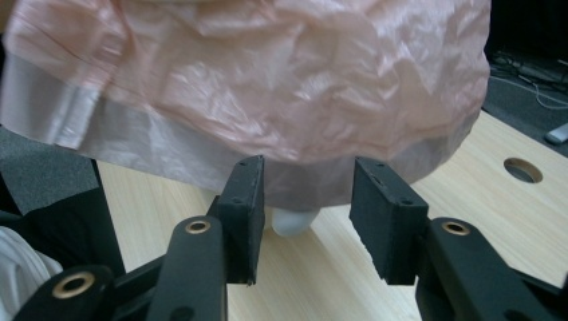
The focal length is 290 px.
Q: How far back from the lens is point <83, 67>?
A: about 11.2 centimeters
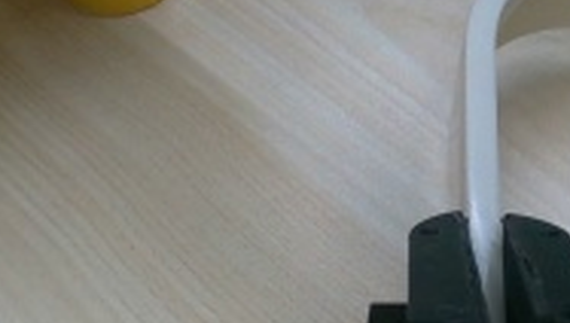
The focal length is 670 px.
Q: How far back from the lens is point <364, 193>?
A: about 16.1 centimeters
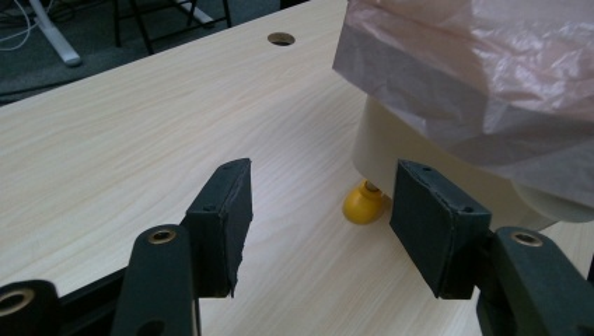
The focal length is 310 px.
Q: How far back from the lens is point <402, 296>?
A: about 27.0 centimeters
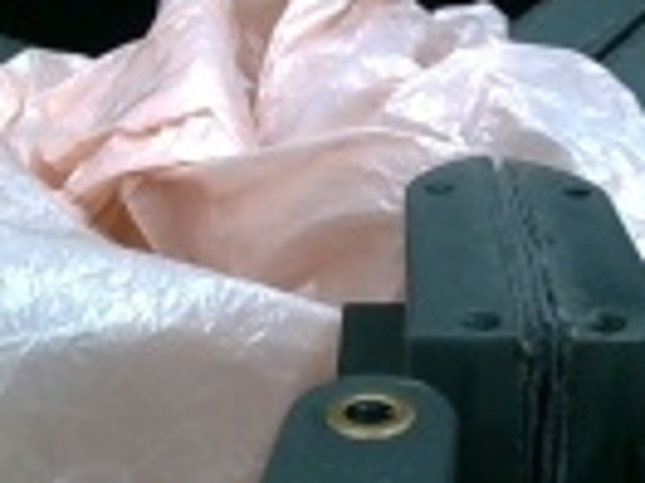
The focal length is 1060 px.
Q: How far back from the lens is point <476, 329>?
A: about 8.5 centimeters
